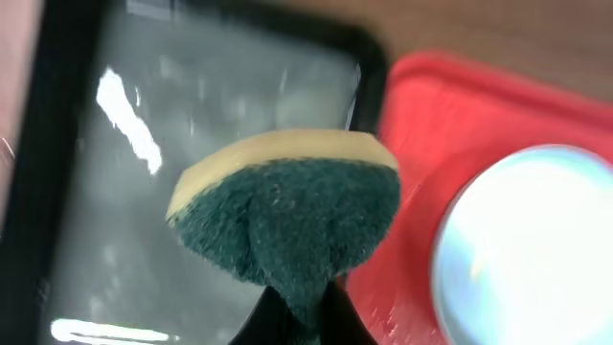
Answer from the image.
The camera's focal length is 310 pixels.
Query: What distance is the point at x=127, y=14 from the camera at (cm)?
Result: Close to 19.4 cm.
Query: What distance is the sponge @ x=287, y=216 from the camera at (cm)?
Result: Close to 7.2 cm.
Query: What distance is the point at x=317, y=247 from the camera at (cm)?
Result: Close to 7.4 cm.
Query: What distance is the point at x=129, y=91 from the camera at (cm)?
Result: Close to 19.7 cm.
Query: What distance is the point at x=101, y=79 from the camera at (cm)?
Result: Close to 19.4 cm.
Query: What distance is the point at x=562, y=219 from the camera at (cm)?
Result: Close to 25.4 cm.
